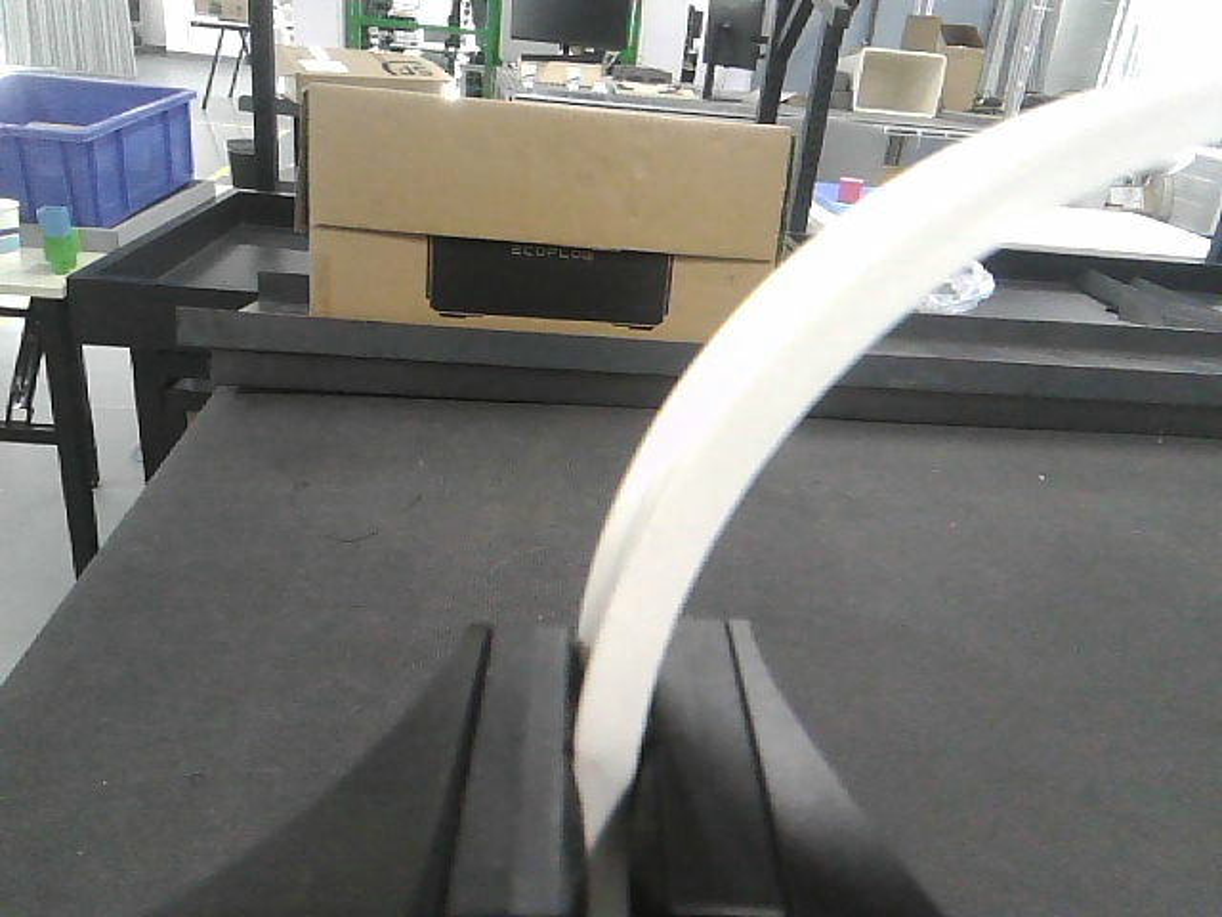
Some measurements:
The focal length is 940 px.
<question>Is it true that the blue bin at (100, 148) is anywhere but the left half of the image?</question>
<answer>no</answer>
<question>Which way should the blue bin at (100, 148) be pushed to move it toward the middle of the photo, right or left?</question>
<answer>right</answer>
